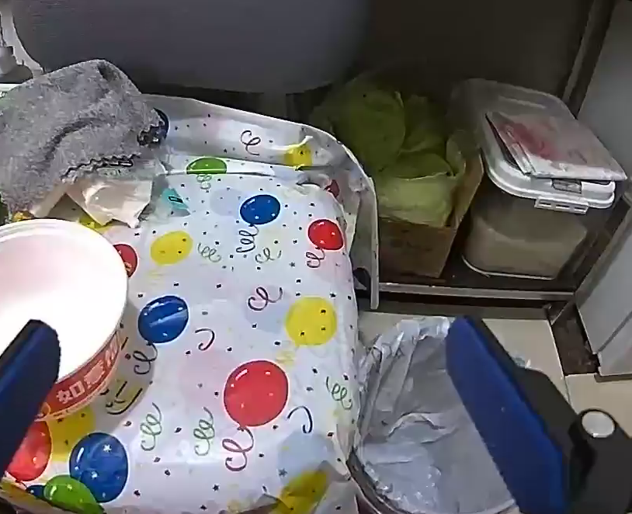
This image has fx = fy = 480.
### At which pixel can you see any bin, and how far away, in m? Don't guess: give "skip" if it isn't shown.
column 431, row 439, 0.70 m

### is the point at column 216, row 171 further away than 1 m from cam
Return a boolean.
false

